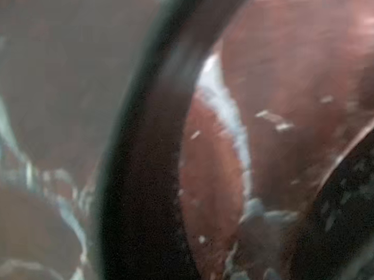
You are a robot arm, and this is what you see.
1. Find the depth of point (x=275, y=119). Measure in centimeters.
The camera is 8.6 centimeters from point (x=275, y=119).
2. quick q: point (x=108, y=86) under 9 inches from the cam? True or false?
True.
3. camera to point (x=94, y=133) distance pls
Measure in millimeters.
Depth: 108 millimeters.
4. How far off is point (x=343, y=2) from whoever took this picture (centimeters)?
Looks like 7.1 centimeters.
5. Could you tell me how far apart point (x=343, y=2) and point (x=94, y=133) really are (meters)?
About 0.073 meters apart.
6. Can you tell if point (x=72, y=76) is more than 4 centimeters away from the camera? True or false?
True.
